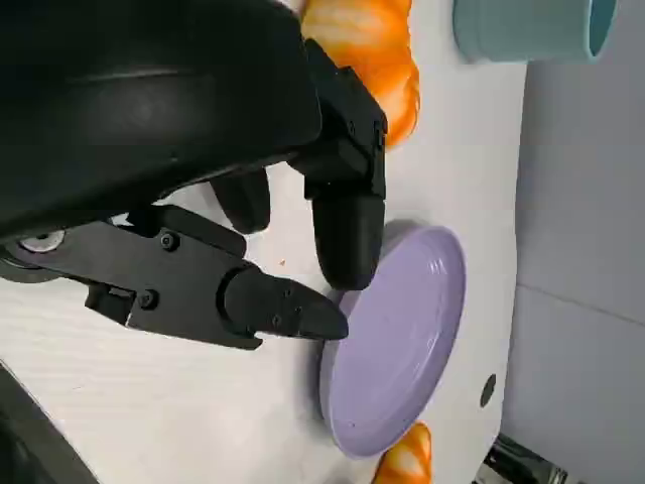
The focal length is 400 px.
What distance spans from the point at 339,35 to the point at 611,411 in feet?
2.262

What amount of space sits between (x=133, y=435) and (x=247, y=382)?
0.067 metres

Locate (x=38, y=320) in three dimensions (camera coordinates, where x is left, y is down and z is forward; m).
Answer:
(0.112, 0.030, 0.152)

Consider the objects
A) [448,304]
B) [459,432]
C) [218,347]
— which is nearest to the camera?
[218,347]

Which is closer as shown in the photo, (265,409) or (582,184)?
(265,409)

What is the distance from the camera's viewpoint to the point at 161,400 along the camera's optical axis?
20.0cm

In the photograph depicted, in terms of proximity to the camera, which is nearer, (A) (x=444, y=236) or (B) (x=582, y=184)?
(A) (x=444, y=236)

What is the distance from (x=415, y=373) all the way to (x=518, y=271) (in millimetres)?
296

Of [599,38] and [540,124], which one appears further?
[540,124]

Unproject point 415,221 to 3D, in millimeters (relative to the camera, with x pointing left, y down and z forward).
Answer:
(-74, -19, 338)

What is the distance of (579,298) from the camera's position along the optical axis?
547mm

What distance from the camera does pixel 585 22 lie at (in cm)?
24.5

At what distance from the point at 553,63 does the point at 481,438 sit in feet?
1.890

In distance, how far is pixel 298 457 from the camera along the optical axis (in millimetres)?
297

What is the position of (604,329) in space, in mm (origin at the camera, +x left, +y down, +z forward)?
(-383, 119, 544)

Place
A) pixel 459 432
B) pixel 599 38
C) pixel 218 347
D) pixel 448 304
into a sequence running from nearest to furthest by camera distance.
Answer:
pixel 218 347, pixel 599 38, pixel 448 304, pixel 459 432

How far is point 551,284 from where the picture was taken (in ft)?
1.856

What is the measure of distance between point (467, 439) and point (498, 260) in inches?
11.53

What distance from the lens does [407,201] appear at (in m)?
0.322

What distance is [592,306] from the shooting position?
1.771ft

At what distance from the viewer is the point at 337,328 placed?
143mm

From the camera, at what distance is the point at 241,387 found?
0.778 feet

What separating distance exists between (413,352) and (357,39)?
28.9 centimetres
